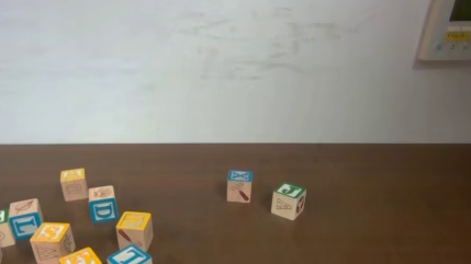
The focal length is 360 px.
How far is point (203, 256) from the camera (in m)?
0.373
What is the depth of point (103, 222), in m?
0.428
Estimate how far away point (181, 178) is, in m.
0.524
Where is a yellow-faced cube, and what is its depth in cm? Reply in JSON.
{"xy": [52, 240], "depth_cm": 35.0}
